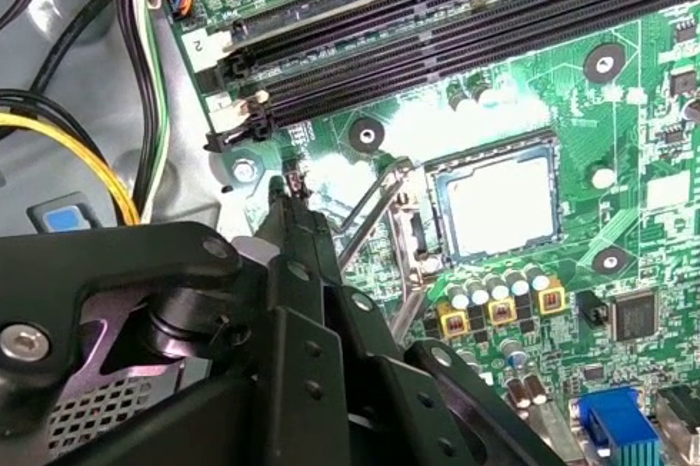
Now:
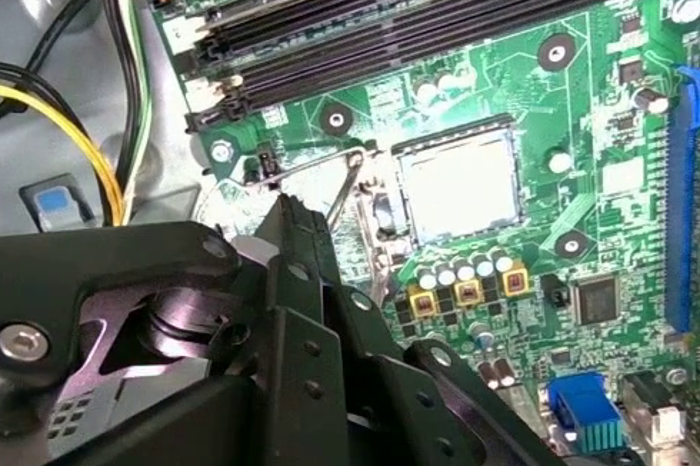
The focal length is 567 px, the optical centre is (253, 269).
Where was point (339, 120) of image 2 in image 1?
[370, 136]
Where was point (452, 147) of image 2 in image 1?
[490, 164]
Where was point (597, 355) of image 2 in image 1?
[632, 370]
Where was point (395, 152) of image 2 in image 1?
[428, 169]
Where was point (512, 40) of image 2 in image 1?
[557, 51]
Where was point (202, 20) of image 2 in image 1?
[227, 36]
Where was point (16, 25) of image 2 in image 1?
[22, 40]
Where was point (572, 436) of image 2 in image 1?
[604, 453]
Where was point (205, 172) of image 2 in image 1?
[225, 189]
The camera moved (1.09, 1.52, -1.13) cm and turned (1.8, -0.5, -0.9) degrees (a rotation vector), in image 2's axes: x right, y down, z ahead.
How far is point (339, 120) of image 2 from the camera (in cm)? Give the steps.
In image 1: (370, 136)
Lens distortion: small
Corrected for the turn = (370, 136) rotated by (-1.8, 0.5, 0.9) degrees = (376, 156)
Shift in x = 376 - 339 = 37 px
Pixels from centre = 376 - 253 = 123 px
Depth = (focal length * move right - pixels from centre * move ahead) / shift = (567 * 1.09 - 123 * (-1.13)) / 37 = (618.03 - (-138.99)) / 37 = 757.02 / 37 = 20.5 cm
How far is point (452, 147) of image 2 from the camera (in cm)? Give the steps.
In image 1: (490, 164)
Lens distortion: small
Corrected for the turn = (490, 164) rotated by (-1.8, 0.5, 0.9) degrees = (496, 186)
Shift in x = 496 - 452 = 44 px
Pixels from centre = 496 - 253 = 243 px
Depth = (focal length * move right - pixels from centre * move ahead) / shift = (567 * 1.09 - 243 * (-1.13)) / 44 = (618.03 - (-274.59)) / 44 = 892.62 / 44 = 20.3 cm
